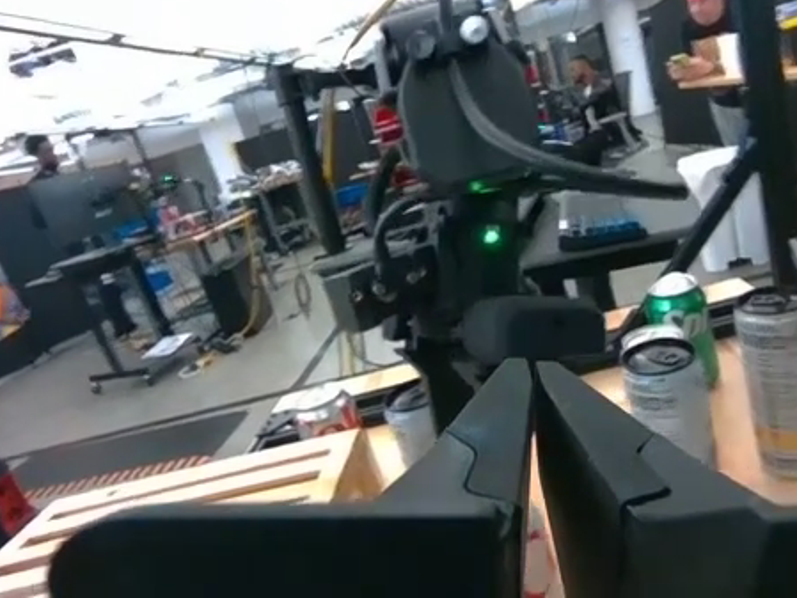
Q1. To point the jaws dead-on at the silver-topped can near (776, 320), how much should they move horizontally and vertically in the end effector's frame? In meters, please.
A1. Right 0.216 meters / down 0.120 meters.

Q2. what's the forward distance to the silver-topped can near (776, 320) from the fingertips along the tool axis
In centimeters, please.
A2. About 30.7 centimeters.

